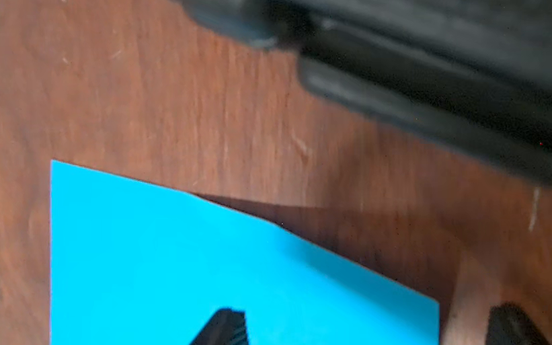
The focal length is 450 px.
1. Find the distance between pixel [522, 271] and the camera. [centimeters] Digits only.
9.5
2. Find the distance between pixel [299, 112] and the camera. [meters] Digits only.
0.109
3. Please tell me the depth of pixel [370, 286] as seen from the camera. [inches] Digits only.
4.4
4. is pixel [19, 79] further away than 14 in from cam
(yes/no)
no
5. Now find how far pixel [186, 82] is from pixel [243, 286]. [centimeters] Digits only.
5.2
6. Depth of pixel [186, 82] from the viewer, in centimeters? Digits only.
12.2
